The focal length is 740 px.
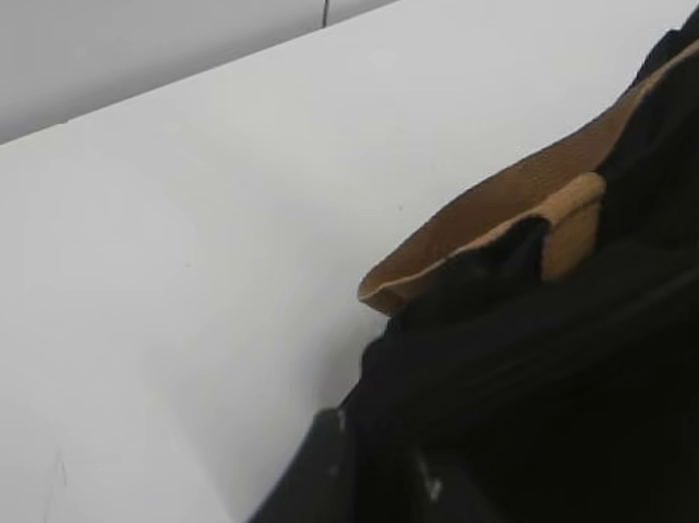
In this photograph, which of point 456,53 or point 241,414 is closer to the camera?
point 241,414

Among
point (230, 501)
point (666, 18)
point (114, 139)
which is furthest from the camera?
point (666, 18)

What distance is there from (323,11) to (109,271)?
30.2 centimetres

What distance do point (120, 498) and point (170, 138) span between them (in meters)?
0.232

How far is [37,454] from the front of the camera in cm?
33.1

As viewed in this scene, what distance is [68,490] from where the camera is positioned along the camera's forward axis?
0.323 metres

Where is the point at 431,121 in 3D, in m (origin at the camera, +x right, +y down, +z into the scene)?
(0.058, -0.098, 0.520)

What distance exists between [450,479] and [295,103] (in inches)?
17.34

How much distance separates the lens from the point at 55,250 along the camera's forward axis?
40.2 cm

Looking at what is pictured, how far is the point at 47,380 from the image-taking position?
353mm

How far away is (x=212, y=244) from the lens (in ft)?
1.381

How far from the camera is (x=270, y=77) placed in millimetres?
522

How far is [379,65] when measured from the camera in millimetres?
551

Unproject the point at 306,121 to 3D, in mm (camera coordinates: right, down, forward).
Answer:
(-29, -94, 500)

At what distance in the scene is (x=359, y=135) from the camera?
0.499 m

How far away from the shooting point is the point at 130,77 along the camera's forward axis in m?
0.518

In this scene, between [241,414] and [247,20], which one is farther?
[247,20]

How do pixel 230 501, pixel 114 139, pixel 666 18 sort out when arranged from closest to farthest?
pixel 230 501, pixel 114 139, pixel 666 18

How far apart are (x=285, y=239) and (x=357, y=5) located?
26.6cm

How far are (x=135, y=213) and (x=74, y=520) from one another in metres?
0.176

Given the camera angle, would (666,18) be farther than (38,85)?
Yes

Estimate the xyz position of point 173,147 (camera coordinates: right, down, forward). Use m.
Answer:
(-0.109, -0.071, 0.466)

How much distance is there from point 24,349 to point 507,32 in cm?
43.8
